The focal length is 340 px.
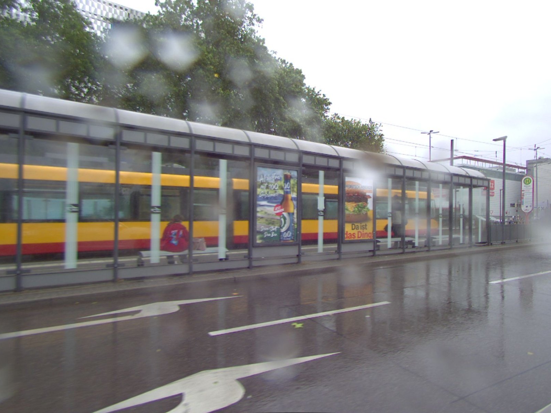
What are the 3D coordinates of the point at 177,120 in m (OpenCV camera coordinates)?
(-2.04, -1.72, 7.27)

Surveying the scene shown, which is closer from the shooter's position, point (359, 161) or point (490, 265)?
point (359, 161)

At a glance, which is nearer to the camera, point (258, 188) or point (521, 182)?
point (258, 188)

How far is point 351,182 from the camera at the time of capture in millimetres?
9489

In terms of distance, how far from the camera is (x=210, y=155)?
923 centimetres

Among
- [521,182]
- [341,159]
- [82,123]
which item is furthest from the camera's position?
[521,182]

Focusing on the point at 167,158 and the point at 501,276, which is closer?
the point at 501,276

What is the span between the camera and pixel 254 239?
25.9 ft

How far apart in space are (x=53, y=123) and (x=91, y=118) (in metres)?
0.56

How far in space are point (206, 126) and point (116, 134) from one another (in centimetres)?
188

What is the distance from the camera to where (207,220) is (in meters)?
14.2

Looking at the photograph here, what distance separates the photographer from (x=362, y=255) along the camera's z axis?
31.6ft

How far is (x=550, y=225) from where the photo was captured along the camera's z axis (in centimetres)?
1725

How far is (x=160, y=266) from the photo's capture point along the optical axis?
6.81 m

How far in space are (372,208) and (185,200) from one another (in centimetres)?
561

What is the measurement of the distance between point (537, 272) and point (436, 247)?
13.3 feet

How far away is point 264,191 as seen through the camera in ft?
26.4

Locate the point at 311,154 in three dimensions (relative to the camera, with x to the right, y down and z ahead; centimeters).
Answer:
(94, -131, 879)

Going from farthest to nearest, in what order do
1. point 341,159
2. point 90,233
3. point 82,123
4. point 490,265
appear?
point 490,265 → point 90,233 → point 341,159 → point 82,123

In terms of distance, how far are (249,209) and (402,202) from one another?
5.51 meters

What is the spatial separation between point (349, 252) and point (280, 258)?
2354 millimetres

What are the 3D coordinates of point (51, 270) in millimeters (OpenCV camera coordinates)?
(-4397, 1207, 6963)

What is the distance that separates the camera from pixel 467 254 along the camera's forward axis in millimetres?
10918
